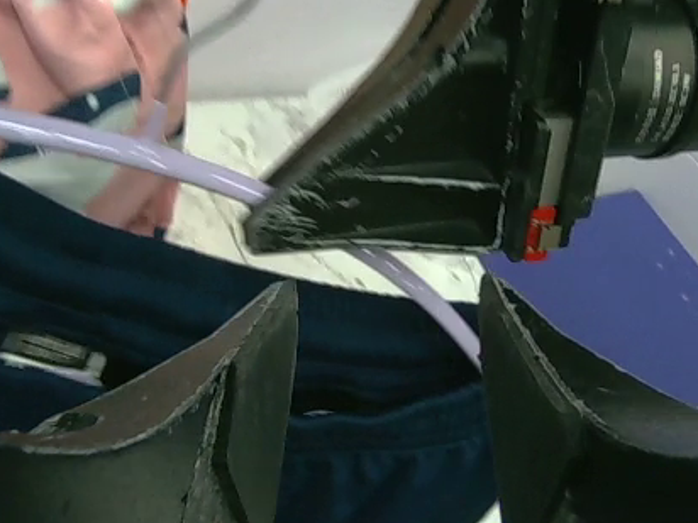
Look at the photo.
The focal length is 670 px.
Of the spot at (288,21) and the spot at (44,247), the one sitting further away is the spot at (288,21).
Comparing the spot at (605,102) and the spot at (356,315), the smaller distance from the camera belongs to the spot at (605,102).
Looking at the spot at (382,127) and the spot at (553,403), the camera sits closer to the spot at (553,403).
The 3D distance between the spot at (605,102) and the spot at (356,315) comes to 11 cm.
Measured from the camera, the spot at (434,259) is 80 cm away.
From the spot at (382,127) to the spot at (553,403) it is 12 cm.
